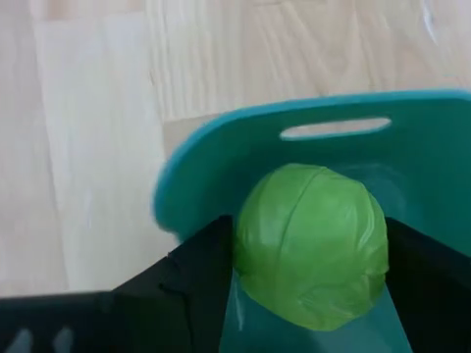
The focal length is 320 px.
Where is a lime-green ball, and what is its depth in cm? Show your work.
Position in the image: (311, 245)
Opposite edges: (240, 215), (384, 278)
Apparent span = sqrt((384 - 240)^2 + (278 - 215)^2) = 157 px
Actual span: about 4.4 cm
Depth = focal length * actual span / apparent span = 320 * 4.4 / 157 = 9.0 cm
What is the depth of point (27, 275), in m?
0.12
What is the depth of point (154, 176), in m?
0.13
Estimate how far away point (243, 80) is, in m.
0.14
